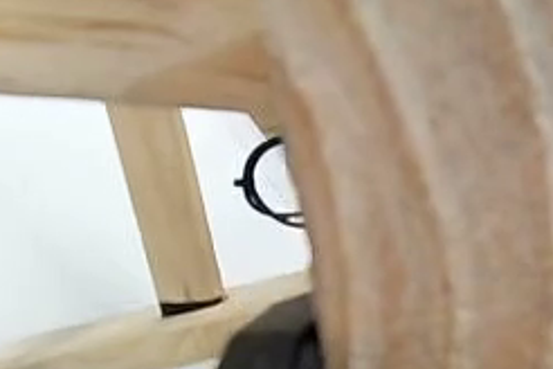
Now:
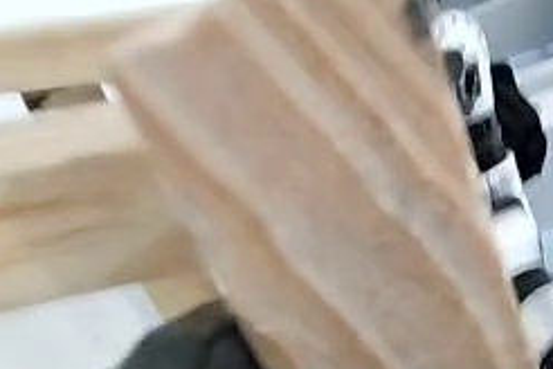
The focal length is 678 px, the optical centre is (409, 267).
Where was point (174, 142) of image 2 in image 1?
moved
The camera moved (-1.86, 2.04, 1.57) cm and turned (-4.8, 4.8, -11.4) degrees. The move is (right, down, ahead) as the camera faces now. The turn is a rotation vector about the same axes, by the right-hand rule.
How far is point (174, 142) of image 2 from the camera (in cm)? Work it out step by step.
In image 1: it moved, so can't triangulate
Estimated depth ≈ 7.3 cm
